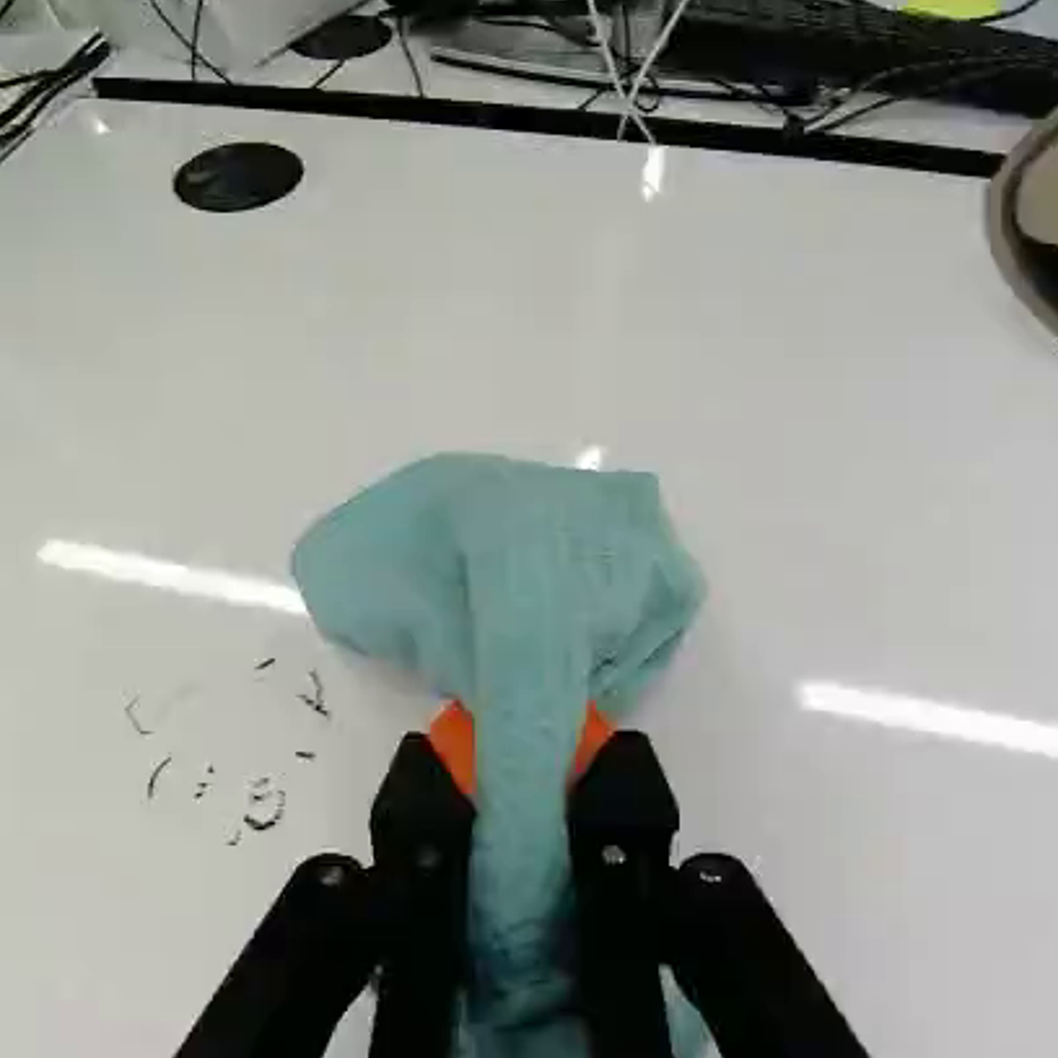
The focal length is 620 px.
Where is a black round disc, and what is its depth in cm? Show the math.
Pixel: (247, 172)
Edges: (177, 177), (302, 177)
Span in the image = 302 - 177 = 125 px
Real span ~ 8.9 cm
Distance = focal length * real span / span in the image = 620 * 8.9 / 125 = 44.1 cm
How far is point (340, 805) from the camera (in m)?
0.23
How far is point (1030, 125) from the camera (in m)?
0.46
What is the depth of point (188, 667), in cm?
25.5
